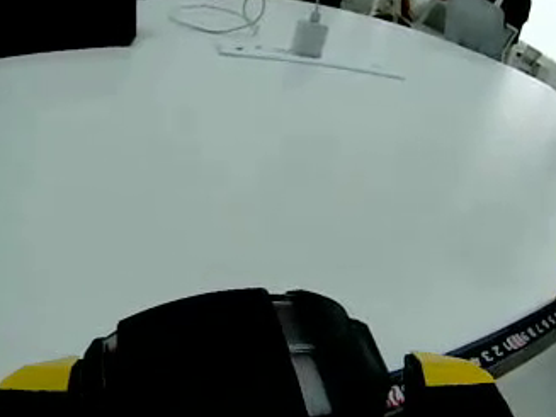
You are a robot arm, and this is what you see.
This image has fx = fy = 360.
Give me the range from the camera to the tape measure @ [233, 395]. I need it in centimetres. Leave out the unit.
5.8

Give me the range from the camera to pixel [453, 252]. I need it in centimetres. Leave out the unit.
23.8

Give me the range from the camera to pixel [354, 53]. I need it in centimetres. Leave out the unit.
58.7

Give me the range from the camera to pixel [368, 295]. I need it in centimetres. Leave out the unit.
19.5

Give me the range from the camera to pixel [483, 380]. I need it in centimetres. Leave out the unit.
8.3

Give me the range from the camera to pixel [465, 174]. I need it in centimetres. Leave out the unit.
33.4

